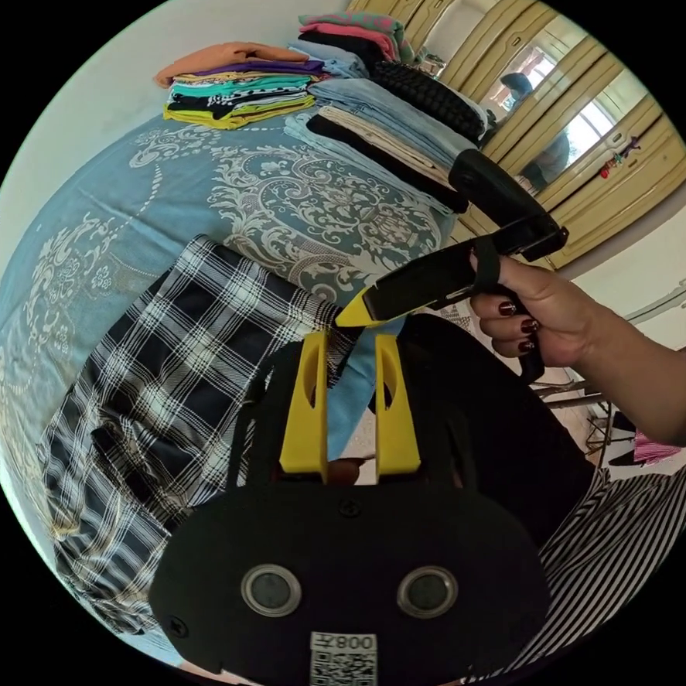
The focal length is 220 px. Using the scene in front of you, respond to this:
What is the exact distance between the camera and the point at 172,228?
10.53 inches

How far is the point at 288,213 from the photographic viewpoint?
0.326 metres

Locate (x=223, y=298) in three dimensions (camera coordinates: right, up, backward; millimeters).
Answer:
(-154, 56, -254)

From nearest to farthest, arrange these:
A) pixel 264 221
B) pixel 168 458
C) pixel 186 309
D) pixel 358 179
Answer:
pixel 168 458 < pixel 186 309 < pixel 264 221 < pixel 358 179

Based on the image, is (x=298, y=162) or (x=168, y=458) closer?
(x=168, y=458)

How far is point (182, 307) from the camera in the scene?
0.775 feet

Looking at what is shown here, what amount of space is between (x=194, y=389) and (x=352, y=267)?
0.875 ft

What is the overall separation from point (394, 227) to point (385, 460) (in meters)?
0.409

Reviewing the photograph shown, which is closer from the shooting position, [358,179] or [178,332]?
[178,332]

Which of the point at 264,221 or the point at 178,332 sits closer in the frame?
the point at 178,332

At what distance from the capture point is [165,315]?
22.7 centimetres

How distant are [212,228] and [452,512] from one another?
15.94 inches

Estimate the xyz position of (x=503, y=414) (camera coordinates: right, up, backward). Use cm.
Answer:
(18.6, -8.4, -20.4)

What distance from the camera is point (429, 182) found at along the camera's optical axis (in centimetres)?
37.9

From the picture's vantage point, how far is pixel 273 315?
0.262 m

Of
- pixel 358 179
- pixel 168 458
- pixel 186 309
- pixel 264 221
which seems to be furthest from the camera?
pixel 358 179

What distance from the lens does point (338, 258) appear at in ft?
1.042

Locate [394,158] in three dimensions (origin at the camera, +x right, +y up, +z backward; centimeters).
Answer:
(10.7, 39.9, -36.7)

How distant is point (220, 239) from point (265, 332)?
0.565 feet

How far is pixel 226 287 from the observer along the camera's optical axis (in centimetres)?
26.0

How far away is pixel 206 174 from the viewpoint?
31.6 cm

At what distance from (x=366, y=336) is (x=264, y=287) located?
0.146m

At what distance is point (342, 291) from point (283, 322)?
0.301 ft
